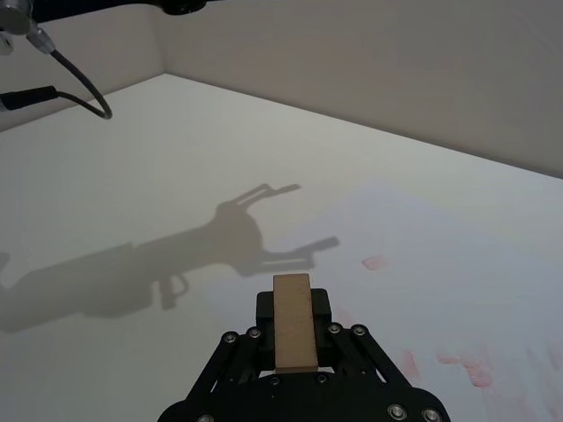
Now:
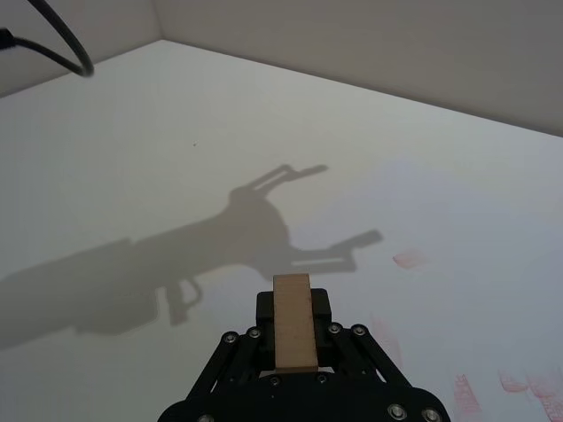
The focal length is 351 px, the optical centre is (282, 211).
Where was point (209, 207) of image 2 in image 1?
[199, 218]
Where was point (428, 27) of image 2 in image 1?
[387, 69]
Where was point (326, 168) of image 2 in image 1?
[299, 186]
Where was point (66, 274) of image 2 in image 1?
[78, 271]
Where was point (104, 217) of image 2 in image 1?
[110, 226]
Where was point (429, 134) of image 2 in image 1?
[389, 159]
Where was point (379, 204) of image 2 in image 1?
[340, 216]
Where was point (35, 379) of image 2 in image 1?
[52, 350]
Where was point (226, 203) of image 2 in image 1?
[213, 215]
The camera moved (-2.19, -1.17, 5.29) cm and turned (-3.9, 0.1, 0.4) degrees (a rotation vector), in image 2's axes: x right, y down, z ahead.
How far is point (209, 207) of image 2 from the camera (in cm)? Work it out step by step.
Match in image 1: (199, 218)
Lens distortion: small
With the camera's turn undone = (199, 218) rotated by (3.9, -0.1, -0.4) degrees = (198, 195)
Parallax in y = 195 - 207 = -12 px
Pixels from centre = 195 - 211 = -16 px
Depth = (focal length · move down - pixels from centre · move ahead) / parallax = (351 · (-1.17) - (-16) · 5.29) / (-12) = (-410.67 - (-84.64)) / (-12) = -326.03 / (-12) = 27.2 cm
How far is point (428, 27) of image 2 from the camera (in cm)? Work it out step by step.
Match in image 1: (387, 69)
Lens distortion: small
With the camera's turn undone = (387, 69) rotated by (3.9, -0.1, -0.4) degrees = (388, 40)
Parallax in x = 388 - 428 = -40 px
Pixels from centre = 388 - 282 = 106 px
Depth = (focal length · move right - pixels from centre · move ahead) / parallax = (351 · (-2.19) - 106 · 5.29) / (-40) = (-768.69 - 560.74) / (-40) = -1329.43 / (-40) = 33.2 cm
